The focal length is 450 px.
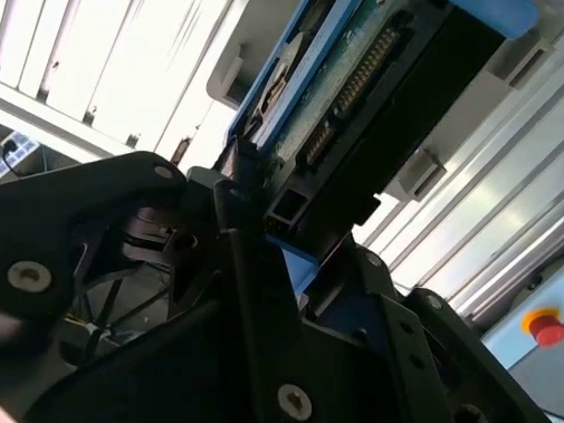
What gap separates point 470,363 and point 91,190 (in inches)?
3.72

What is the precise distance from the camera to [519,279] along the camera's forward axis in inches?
18.57

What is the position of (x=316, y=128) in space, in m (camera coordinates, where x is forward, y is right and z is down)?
(0.115, 0.009, -0.021)

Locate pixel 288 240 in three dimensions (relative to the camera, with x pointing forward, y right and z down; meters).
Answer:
(0.122, 0.002, 0.008)

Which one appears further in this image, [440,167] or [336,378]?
[440,167]

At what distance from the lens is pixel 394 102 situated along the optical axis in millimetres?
104

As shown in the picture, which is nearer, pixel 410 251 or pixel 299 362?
pixel 299 362

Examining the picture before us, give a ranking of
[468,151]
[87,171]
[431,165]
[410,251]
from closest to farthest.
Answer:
[87,171] < [431,165] < [468,151] < [410,251]

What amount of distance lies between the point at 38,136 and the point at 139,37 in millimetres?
126

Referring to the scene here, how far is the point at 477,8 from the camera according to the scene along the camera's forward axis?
9.2 centimetres

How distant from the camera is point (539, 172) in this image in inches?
16.08

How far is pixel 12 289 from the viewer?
62 mm

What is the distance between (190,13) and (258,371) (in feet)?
1.041

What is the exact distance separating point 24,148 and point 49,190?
53.27 inches

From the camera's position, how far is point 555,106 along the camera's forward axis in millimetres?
376

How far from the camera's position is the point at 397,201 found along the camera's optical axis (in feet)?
1.373

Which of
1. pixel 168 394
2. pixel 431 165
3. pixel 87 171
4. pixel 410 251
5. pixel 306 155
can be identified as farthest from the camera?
pixel 410 251

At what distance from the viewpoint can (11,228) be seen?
7.1cm

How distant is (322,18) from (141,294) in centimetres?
143.2

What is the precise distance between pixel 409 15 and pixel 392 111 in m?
0.021

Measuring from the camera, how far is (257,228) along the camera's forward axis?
0.348 ft

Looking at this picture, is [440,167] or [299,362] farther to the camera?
[440,167]

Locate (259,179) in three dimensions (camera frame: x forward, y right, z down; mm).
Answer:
(135, -7, -10)
